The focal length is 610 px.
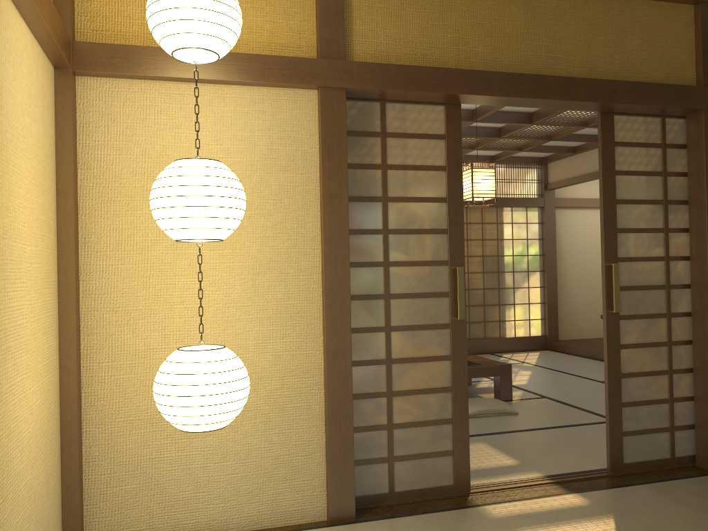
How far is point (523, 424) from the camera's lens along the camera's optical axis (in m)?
4.97

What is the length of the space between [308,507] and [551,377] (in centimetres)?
471

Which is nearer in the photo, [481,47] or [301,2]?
[301,2]

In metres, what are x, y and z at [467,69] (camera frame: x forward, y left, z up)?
(3.34, -0.62, 1.07)

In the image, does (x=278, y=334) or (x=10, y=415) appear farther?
(x=278, y=334)

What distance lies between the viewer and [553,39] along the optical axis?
3.57 meters

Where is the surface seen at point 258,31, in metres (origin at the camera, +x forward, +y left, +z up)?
(3.11, 0.49, 1.19)

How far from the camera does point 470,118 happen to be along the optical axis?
6.74 m

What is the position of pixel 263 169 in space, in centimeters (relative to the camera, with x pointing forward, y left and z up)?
(311, 46, 49)

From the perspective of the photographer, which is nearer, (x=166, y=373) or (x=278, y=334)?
(x=166, y=373)

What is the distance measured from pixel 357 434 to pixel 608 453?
5.31ft

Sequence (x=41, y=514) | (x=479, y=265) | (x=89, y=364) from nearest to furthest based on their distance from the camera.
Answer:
(x=41, y=514) → (x=89, y=364) → (x=479, y=265)

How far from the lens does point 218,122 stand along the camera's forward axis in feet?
10.0

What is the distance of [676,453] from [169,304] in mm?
3254

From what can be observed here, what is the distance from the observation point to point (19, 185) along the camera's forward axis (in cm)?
215

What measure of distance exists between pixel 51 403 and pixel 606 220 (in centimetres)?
320

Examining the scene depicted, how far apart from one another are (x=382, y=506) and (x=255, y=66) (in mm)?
2403

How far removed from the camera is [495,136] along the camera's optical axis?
761 cm

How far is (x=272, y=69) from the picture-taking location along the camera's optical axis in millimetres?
3058

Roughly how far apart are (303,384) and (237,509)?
2.25 ft

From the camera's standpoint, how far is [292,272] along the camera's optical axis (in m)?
3.14

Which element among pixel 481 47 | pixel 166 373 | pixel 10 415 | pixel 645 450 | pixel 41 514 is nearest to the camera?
pixel 10 415

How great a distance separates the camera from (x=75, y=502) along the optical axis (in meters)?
2.76
